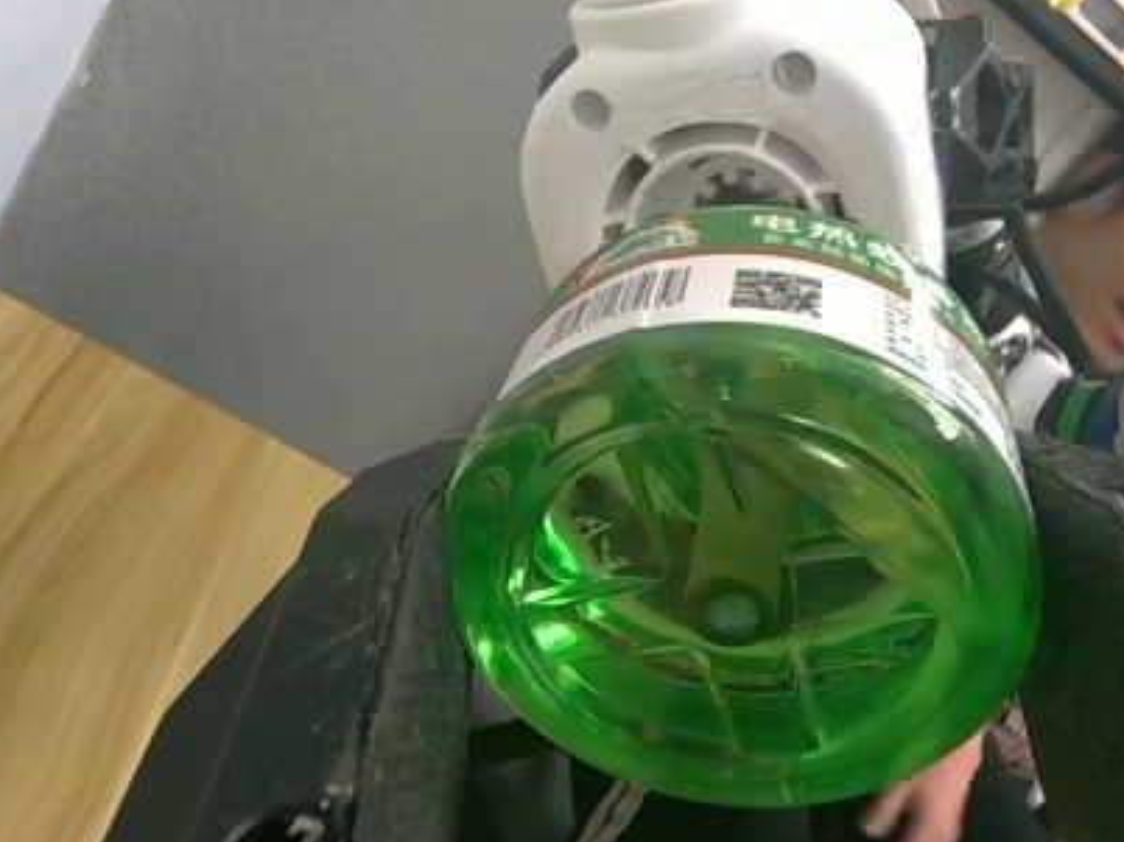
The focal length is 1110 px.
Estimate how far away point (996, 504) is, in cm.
7.9
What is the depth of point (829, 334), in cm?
8.0
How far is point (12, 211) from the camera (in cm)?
71.6
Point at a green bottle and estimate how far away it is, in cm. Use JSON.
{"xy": [745, 566], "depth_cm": 8.8}
